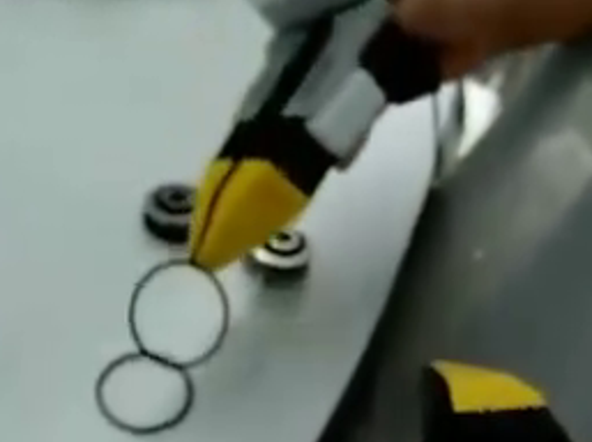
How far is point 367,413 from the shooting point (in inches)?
9.31

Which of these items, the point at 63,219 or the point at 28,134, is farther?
the point at 28,134

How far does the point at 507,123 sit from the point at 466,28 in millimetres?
142

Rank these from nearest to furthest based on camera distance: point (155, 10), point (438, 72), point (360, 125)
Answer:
point (360, 125)
point (438, 72)
point (155, 10)

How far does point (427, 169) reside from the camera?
42.6 centimetres

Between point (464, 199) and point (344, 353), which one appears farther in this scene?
point (464, 199)

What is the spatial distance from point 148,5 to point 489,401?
778 mm

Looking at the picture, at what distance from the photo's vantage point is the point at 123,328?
0.236m

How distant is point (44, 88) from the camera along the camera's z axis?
1.396ft

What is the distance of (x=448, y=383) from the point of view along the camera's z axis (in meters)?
0.104

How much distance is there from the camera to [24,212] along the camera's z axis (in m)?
0.283

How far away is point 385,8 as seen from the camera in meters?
0.191

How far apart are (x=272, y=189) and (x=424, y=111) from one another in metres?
0.392

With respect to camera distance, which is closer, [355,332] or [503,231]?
[355,332]

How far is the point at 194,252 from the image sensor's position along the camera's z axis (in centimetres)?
19.8

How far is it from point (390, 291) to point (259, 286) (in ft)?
0.271

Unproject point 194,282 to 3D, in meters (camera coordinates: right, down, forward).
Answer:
(-0.056, 0.035, 0.272)

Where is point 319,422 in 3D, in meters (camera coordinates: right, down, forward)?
(0.016, 0.094, 0.219)

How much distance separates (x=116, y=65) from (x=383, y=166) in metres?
0.310

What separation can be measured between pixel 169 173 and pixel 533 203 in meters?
0.255

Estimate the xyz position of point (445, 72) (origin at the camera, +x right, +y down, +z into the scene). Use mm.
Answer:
(85, -76, 252)

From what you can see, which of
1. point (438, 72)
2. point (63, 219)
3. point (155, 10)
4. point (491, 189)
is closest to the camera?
point (438, 72)

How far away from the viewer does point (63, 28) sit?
0.578 metres
